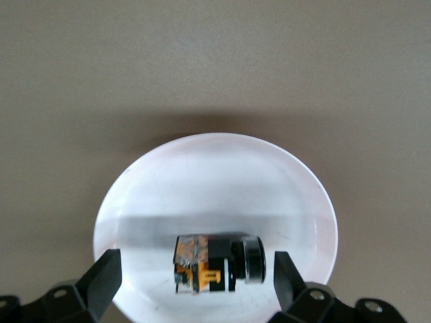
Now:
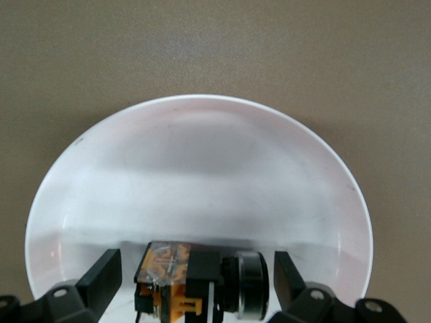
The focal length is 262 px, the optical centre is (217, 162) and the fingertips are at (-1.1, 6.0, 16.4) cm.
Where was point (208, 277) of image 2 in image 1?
[223, 256]
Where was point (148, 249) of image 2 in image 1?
[178, 241]
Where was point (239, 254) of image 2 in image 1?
[243, 239]
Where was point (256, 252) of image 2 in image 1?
[255, 237]
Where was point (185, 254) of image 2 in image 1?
[205, 242]
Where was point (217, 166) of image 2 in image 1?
[222, 177]
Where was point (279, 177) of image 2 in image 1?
[267, 181]
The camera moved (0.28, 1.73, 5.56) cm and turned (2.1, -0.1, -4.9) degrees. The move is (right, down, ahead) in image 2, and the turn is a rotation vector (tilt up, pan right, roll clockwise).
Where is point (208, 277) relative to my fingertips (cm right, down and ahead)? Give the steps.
Match in image 1: (223, 256)
Lens distortion: small
Corrected for the turn = (223, 256) rotated by (-2.1, 0.1, 4.9) degrees = (215, 267)
Shift in y = 267 - 277 = -10 px
Pixels from centre = 267 - 162 = 105 px
Depth = (focal length × move down - pixels from centre × move ahead) / shift = (262 × 1.73 - 105 × 5.56) / (-10) = (453.26 - 583.8) / (-10) = -130.54 / (-10) = 13.1 cm
Right of the camera = (x - centre x) × depth / focal length = (208 - 217) × 13.1 / 262 = -0.4 cm
Down from the camera = (y - centre y) × depth / focal length = (277 - 162) × 13.1 / 262 = 5.8 cm
From the fingertips = (right, down, depth) - fingertips = (-0.4, 5.8, 13.1) - (-1.1, 6.0, 16.4) = (0.7, -0.2, -3.3) cm
Is that point where the fingertips would close? maybe
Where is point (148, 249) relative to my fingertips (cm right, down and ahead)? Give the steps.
Match in image 1: (178, 241)
Lens distortion: small
Corrected for the turn = (178, 241) rotated by (-2.1, 0.1, 4.9) degrees = (171, 248)
Shift in x = 171 - 148 = 23 px
Pixels from centre = 171 - 217 = -46 px
Depth = (focal length × move right - pixels from centre × move ahead) / shift = (262 × 0.28 - (-46) × 5.56) / 23 = (73.36 - (-255.76)) / 23 = 329.12 / 23 = 14.3 cm
Right of the camera = (x - centre x) × depth / focal length = (148 - 217) × 14.3 / 262 = -3.8 cm
Down from the camera = (y - centre y) × depth / focal length = (249 - 162) × 14.3 / 262 = 4.7 cm
From the fingertips = (right, down, depth) - fingertips = (-3.8, 4.7, 14.3) - (-1.1, 6.0, 16.4) = (-2.7, -1.3, -2.1) cm
Is that point where the fingertips would close? maybe
